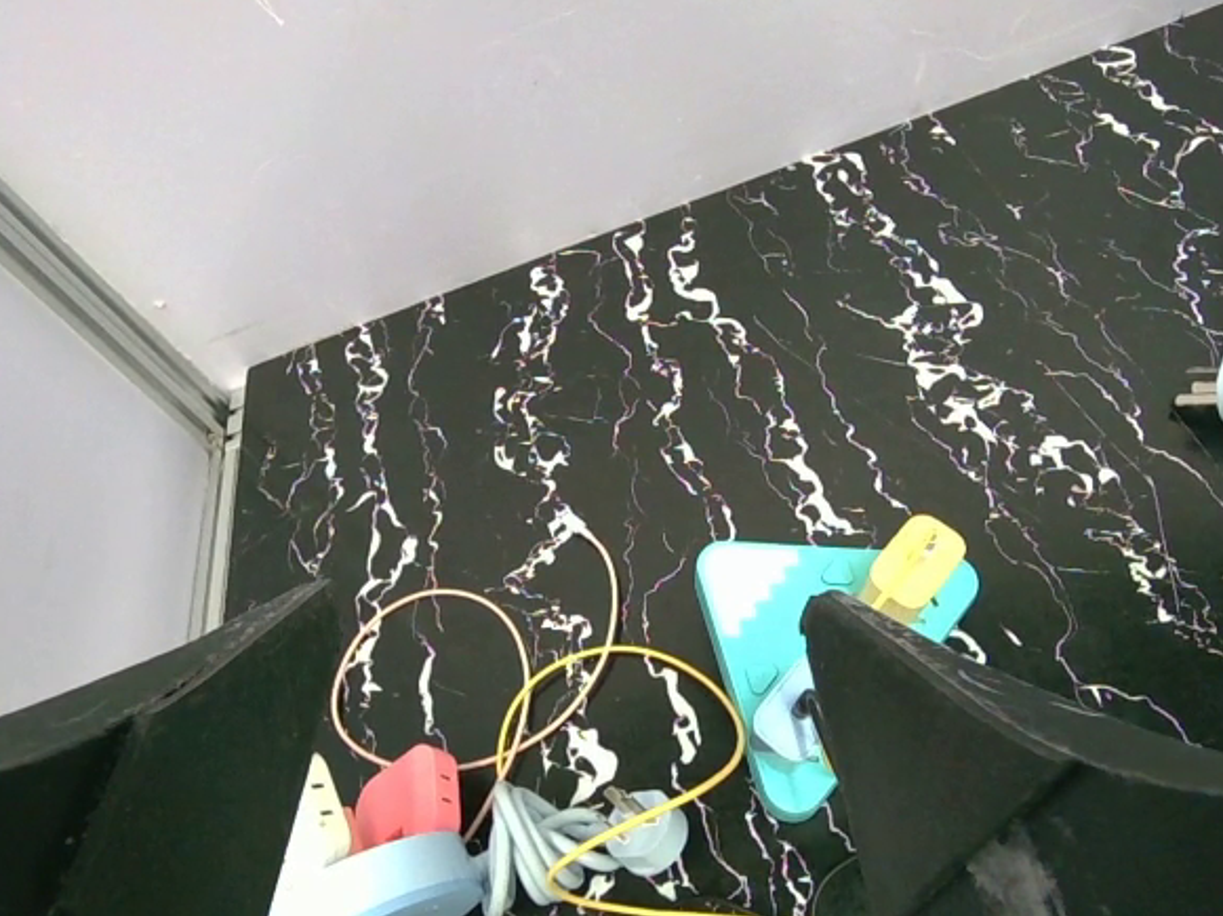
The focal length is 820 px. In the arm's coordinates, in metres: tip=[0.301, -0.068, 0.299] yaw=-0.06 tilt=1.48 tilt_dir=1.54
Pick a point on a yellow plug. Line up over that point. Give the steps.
Yellow plug: pixel (923, 554)
Going straight down, the gripper lands at: (762, 885)
Error right in the picture ≈ 0.092 m
Error up in the picture ≈ 0.113 m
Picture right, in the arm's axes = (cos(yaw), sin(yaw)) = (cos(-0.06), sin(-0.06)) = (0.998, -0.060)
Picture up, in the arm's axes = (-sin(yaw), cos(yaw)) = (0.060, 0.998)
Move = error right * picture right + error up * picture up = 0.092 * (0.998, -0.060) + 0.113 * (0.060, 0.998) = (0.099, 0.107) m
New position = tip + move = (0.301, -0.068) + (0.099, 0.107) = (0.400, 0.039) m
Length of the move = sqrt(0.099^2 + 0.107^2) = 0.146 m
Lined up to begin with (within 0.02 m)? 0.146 >= 0.02, so no
